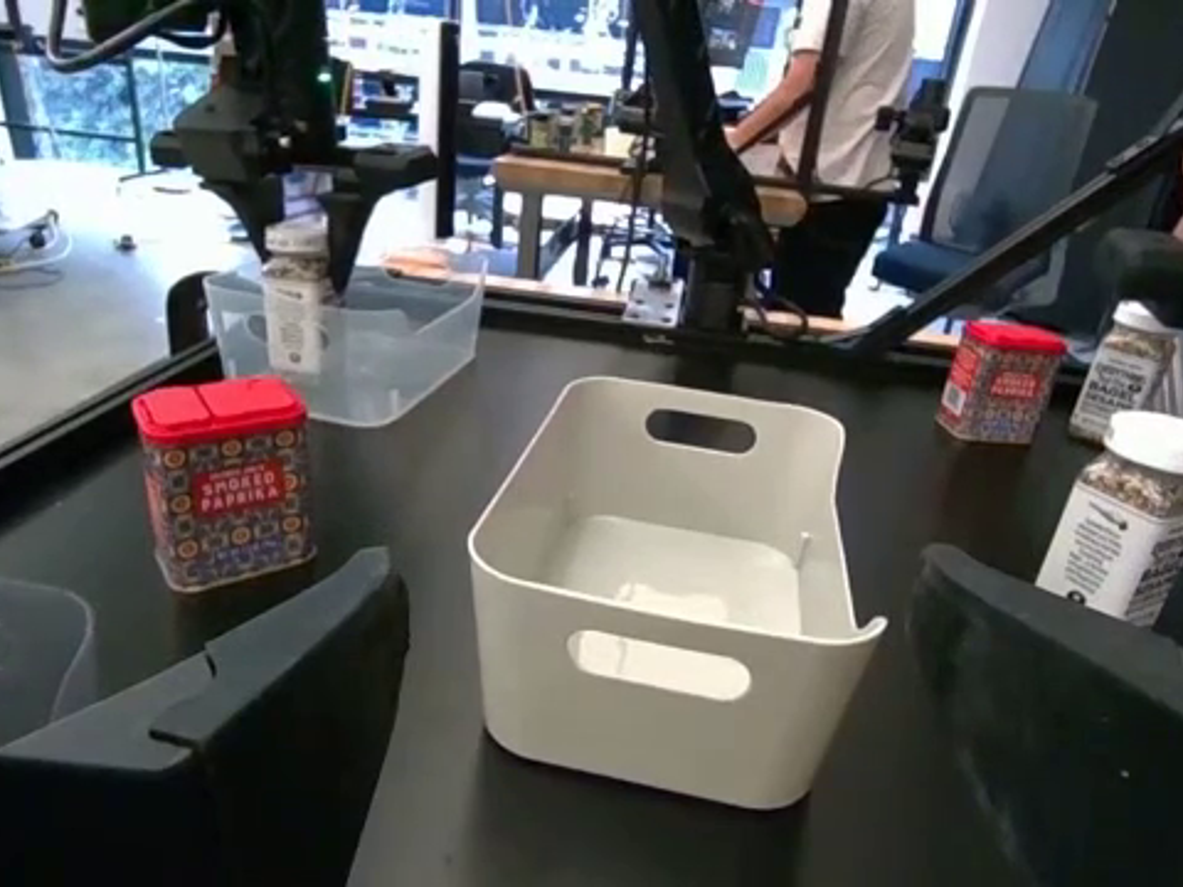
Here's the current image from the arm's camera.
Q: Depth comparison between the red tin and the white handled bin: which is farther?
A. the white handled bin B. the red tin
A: A
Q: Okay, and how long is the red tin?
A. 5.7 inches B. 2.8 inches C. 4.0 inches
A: C
